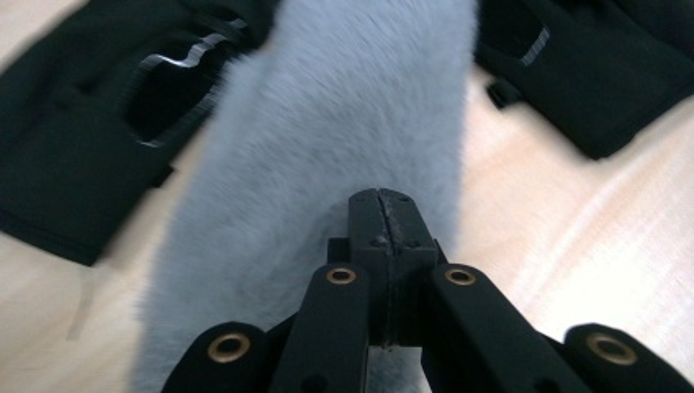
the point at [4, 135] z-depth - 13.8 cm
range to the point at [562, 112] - 14.3 cm
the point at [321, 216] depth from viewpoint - 12.1 cm
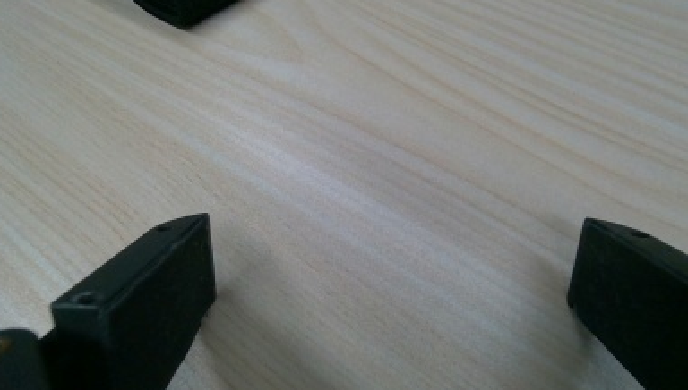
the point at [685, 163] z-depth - 11.7 cm
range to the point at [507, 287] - 10.1 cm
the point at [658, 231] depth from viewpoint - 10.8 cm
